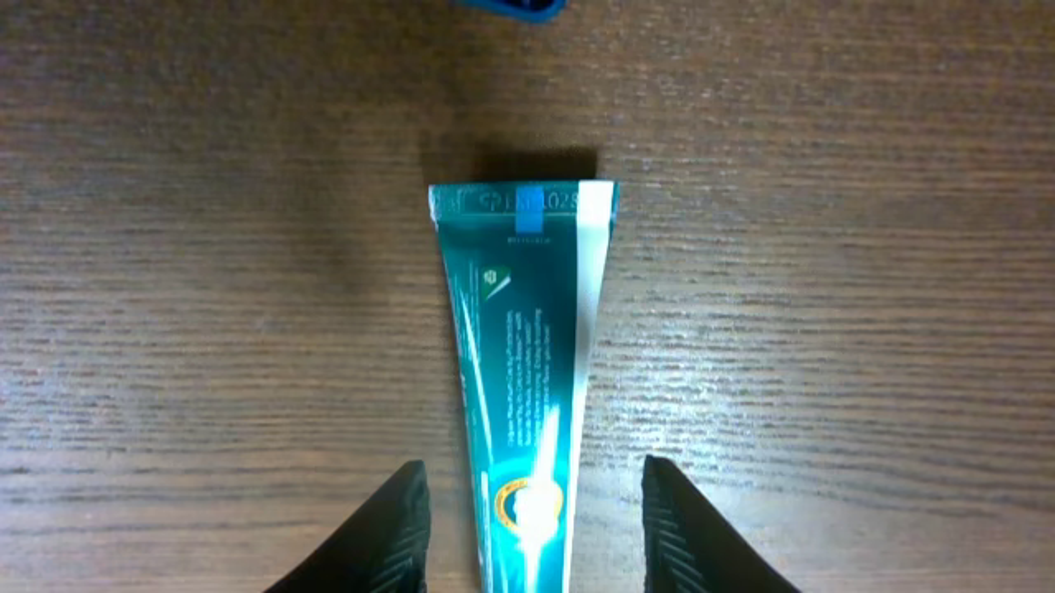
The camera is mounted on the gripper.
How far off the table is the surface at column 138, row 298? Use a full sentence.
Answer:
The surface at column 138, row 298 is 0.0 cm above the table.
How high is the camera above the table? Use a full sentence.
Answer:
The lens's height over the table is 10.5 cm.
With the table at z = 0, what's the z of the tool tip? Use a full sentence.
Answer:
The tool tip's height over the table is 3.3 cm.
